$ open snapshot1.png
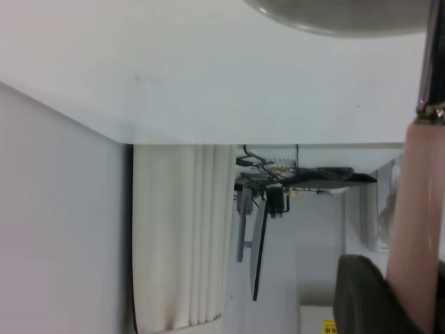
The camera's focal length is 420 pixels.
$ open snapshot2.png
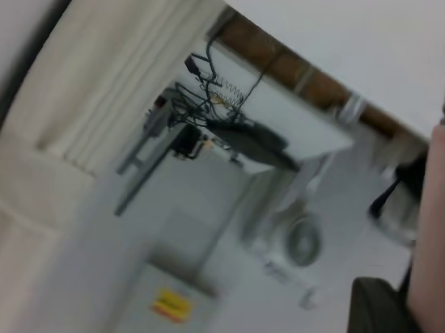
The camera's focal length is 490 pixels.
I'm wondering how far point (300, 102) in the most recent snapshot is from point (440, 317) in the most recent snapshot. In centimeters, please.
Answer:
112 cm
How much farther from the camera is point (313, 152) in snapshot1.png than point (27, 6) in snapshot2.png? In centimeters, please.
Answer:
55 cm
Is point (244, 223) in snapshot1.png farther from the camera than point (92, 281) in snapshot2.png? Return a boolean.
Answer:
False
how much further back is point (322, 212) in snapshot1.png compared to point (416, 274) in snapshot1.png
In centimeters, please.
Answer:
267 cm
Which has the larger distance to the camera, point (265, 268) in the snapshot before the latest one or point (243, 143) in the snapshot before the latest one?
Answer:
Point (265, 268) in the snapshot before the latest one
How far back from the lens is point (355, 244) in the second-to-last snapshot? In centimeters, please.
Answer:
276 cm
